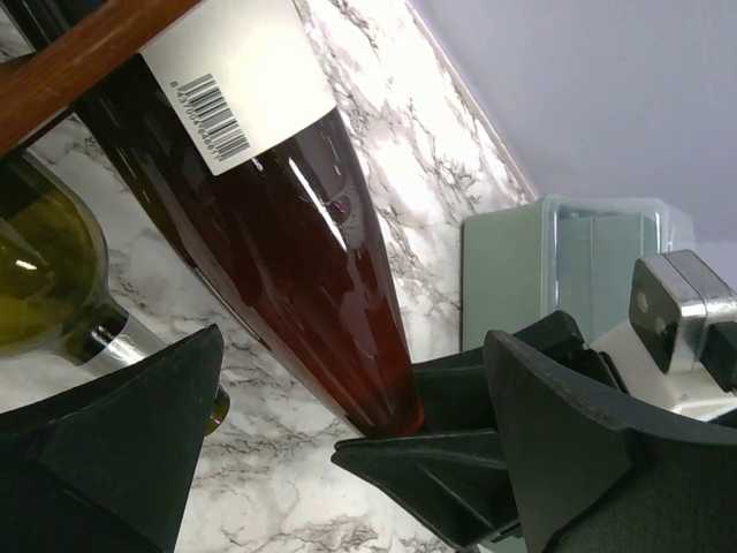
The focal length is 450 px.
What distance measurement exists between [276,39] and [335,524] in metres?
0.401

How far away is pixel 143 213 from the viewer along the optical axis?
279mm

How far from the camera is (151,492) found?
101 mm

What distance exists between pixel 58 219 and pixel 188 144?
70mm

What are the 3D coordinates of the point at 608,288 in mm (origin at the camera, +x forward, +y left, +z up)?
(446, -235, -6)

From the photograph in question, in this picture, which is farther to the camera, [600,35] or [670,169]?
[670,169]

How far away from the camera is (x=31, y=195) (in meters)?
0.153

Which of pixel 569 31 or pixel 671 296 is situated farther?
pixel 569 31

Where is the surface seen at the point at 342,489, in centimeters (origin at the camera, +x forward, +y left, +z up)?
(41.0, 2.7, -18.9)

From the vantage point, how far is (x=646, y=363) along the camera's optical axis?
0.669 ft

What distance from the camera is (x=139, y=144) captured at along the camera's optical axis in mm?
130

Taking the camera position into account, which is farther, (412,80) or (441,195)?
(441,195)

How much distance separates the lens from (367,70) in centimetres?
42.7

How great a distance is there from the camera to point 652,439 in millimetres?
60

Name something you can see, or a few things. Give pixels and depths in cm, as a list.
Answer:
- rack bar (80,62): 8.6 cm
- green bottle (46,277): 16.0 cm
- wine bottle (288,264): 14.7 cm

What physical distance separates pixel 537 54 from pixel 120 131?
1.654 ft

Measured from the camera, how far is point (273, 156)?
5.21 inches

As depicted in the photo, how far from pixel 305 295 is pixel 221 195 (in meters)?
0.042
